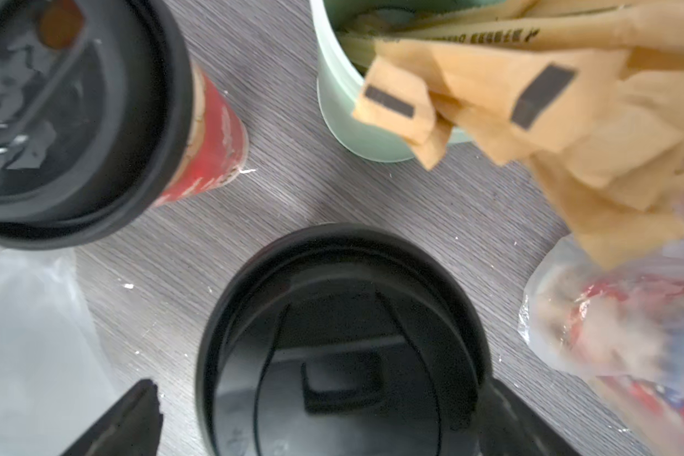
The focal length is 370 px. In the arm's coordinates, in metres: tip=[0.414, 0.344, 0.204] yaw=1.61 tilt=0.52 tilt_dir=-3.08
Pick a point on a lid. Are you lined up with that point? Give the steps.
Lid: at (342, 362)
Going straight down, the gripper lands at: (327, 391)
Gap right in the picture ≈ 0.004 m
Gap up in the picture ≈ 0.007 m
Picture right, in the arm's axes = (cos(yaw), sin(yaw)) = (cos(1.61), sin(1.61)) = (-0.039, 0.999)
Picture up, in the arm's axes = (-sin(yaw), cos(yaw)) = (-0.999, -0.039)
Move = gap right × picture right + gap up × picture up = 0.004 × (-0.039, 0.999) + 0.007 × (-0.999, -0.039) = (-0.007, 0.004) m
New position = tip + move = (0.414, 0.344) + (-0.007, 0.004) = (0.407, 0.348) m
Length of the move = √((-0.007)² + 0.004²) = 0.008 m
Lined up (within 0.02 m)? 0.008 < 0.02, so yes
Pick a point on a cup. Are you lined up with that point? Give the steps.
Cup: at (51, 116)
Going straight down, the gripper lands at: (327, 391)
Gap right in the picture ≈ -0.074 m
Gap up in the picture ≈ 0.067 m
Picture right, in the arm's axes = (cos(yaw), sin(yaw)) = (cos(1.61), sin(1.61)) = (-0.039, 0.999)
Picture up, in the arm's axes = (-sin(yaw), cos(yaw)) = (-0.999, -0.039)
Move = gap right × picture right + gap up × picture up = -0.074 × (-0.039, 0.999) + 0.067 × (-0.999, -0.039) = (-0.064, -0.077) m
New position = tip + move = (0.414, 0.344) + (-0.064, -0.077) = (0.350, 0.267) m
Length of the move = √((-0.064)² + (-0.077)²) = 0.100 m
Lined up (within 0.02 m)? 0.100 ≥ 0.02, so no
